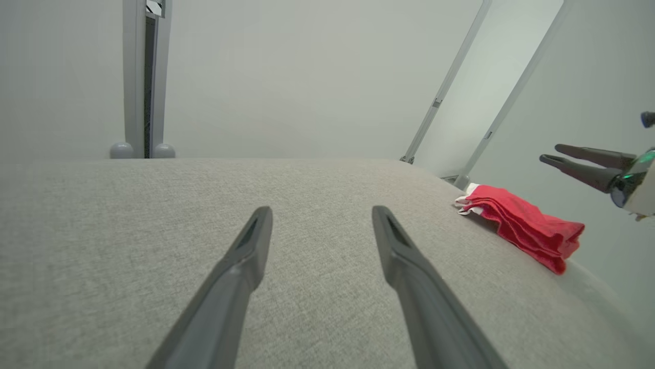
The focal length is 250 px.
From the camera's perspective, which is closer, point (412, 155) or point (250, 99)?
point (250, 99)

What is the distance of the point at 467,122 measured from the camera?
1186 mm

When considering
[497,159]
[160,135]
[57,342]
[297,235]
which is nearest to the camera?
[57,342]

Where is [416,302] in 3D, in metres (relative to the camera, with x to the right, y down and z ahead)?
(0.023, 0.028, 0.066)

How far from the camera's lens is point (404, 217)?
28.9cm

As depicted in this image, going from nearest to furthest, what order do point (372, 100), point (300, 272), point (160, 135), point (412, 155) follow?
point (300, 272)
point (160, 135)
point (372, 100)
point (412, 155)

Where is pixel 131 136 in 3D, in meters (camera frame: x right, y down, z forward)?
(-0.376, -0.116, 0.465)

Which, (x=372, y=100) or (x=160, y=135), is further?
(x=372, y=100)

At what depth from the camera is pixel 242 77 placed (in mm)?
531

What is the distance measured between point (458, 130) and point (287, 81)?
955 millimetres

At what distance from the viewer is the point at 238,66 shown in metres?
0.515

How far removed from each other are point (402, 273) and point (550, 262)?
0.345 m

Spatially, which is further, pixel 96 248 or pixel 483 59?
pixel 483 59

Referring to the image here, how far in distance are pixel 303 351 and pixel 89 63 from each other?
1.715 feet

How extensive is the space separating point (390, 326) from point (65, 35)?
0.554 m

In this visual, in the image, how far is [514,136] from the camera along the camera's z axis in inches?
35.75

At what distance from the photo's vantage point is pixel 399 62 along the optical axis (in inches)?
31.41

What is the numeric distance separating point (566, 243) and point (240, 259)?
385mm

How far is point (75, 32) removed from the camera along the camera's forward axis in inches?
13.31

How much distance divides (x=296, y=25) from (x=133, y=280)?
593 mm

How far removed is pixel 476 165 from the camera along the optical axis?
104.6 centimetres

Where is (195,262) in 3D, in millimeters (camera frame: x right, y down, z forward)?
(-75, 37, 140)

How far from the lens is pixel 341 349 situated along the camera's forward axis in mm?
126
